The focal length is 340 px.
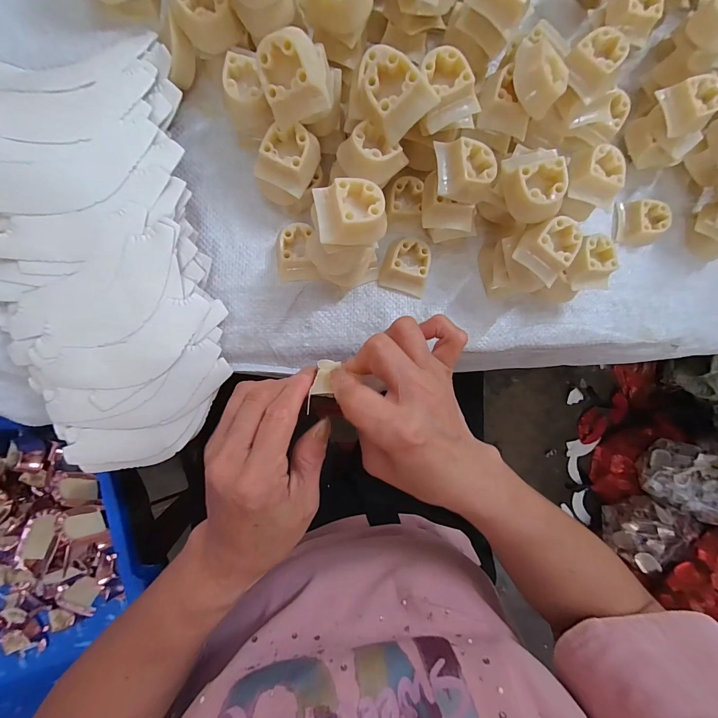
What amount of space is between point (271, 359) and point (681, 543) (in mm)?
1199

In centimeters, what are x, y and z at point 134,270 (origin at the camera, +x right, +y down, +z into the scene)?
(-15.3, -6.1, 23.0)

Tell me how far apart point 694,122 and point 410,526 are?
41.6 cm

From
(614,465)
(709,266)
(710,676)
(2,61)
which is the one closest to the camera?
(710,676)

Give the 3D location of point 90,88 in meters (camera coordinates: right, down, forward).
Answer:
(-0.184, -0.186, 0.232)

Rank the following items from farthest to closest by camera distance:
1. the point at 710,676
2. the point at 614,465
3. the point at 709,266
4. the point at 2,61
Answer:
the point at 614,465
the point at 709,266
the point at 2,61
the point at 710,676

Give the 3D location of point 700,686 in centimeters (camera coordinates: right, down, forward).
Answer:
(18.3, 17.5, 18.1)

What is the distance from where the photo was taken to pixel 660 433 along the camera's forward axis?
1050 millimetres

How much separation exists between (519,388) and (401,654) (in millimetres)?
993

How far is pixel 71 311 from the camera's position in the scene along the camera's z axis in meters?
0.23

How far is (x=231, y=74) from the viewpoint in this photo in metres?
0.23

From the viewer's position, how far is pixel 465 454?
0.689 feet

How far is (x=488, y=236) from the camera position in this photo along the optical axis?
29.6cm

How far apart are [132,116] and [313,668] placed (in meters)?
0.37

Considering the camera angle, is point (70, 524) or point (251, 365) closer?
point (251, 365)

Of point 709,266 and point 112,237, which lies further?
point 709,266

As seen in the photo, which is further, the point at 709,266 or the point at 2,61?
the point at 709,266

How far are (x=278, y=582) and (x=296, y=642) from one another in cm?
5.2

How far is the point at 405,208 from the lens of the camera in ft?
0.90

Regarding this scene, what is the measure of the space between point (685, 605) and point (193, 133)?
53.54 inches

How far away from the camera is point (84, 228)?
0.22 meters

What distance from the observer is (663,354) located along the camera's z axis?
1.092 ft

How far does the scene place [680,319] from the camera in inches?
12.48
